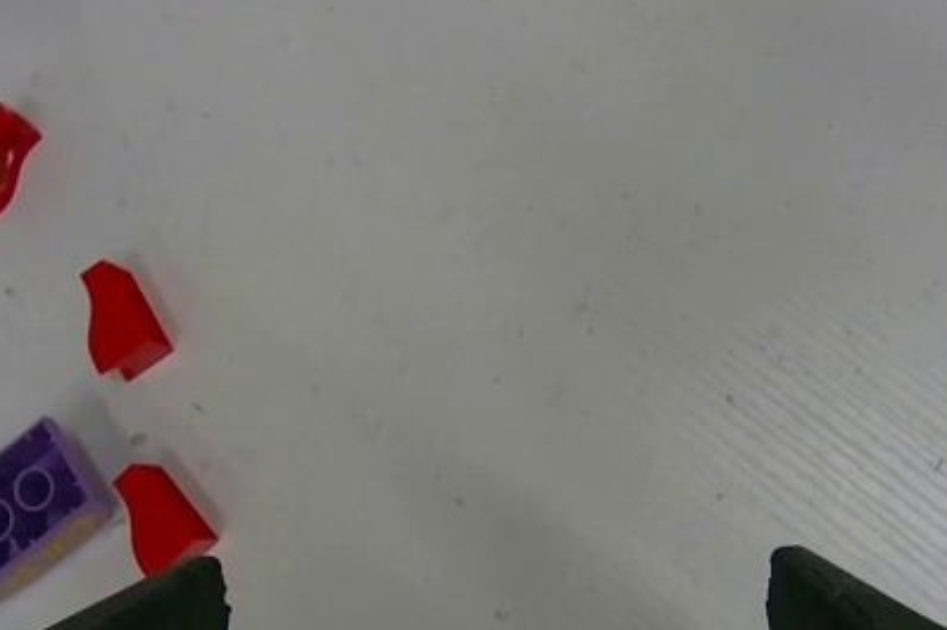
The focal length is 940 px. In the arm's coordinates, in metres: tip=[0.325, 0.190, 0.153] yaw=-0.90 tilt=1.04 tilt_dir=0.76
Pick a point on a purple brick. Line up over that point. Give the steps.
Purple brick: pixel (34, 502)
Spot straight below the gripper: (577, 584)
Gap right in the image ≈ -0.162 m
Gap up in the image ≈ 0.026 m
Image right, in the arm's axes = (cos(yaw), sin(yaw)) = (cos(-0.90), sin(-0.90)) = (0.622, -0.783)
Image up, in the arm's axes = (-sin(yaw), cos(yaw)) = (0.783, 0.622)
Move = gap right × image right + gap up × image up = -0.162 × (0.622, -0.783) + 0.026 × (0.783, 0.622) = (-0.080, 0.143) m
New position = tip + move = (0.325, 0.190) + (-0.080, 0.143) = (0.245, 0.333) m
Length of the move = √((-0.080)² + 0.143²) = 0.164 m
Lined up before the move (within 0.02 m)? 0.164 ≥ 0.02, so no
